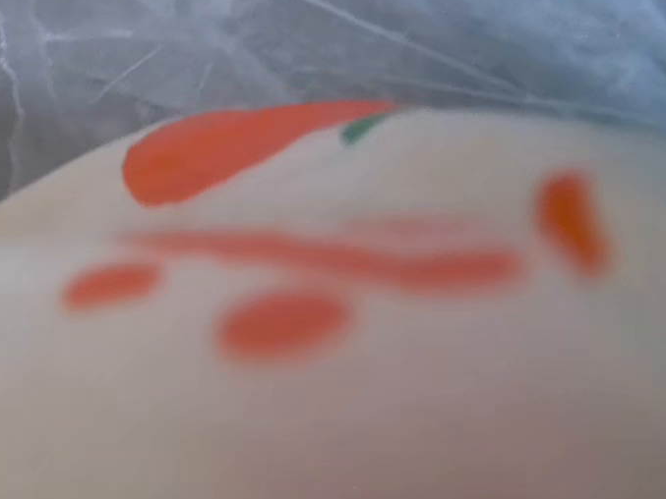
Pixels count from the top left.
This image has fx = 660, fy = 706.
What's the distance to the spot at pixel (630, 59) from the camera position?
The camera is 22.6 cm from the spot at pixel (630, 59).

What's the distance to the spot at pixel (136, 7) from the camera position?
The camera is 20.0 cm from the spot at pixel (136, 7).

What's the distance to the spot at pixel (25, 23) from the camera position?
The camera is 19.1 cm from the spot at pixel (25, 23).

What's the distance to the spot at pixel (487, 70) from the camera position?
The camera is 21.7 cm from the spot at pixel (487, 70).

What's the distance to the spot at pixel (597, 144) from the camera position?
The camera is 21.4 cm from the spot at pixel (597, 144).

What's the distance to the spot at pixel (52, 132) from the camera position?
The camera is 18.4 cm from the spot at pixel (52, 132).

